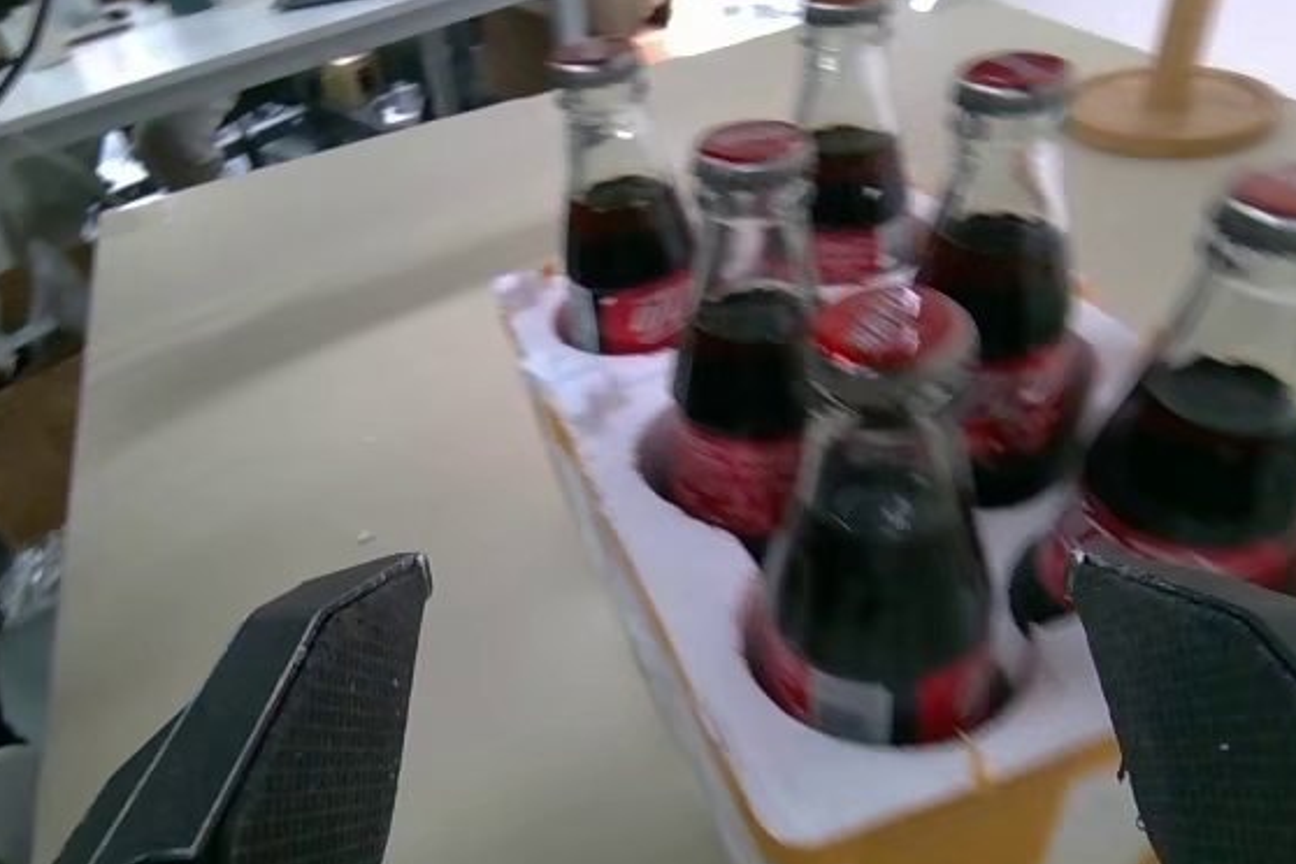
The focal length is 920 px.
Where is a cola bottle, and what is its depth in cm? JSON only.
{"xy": [630, 291], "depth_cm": 29.8}
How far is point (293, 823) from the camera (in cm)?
6.6
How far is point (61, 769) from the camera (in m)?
0.34
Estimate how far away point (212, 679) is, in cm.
7.0
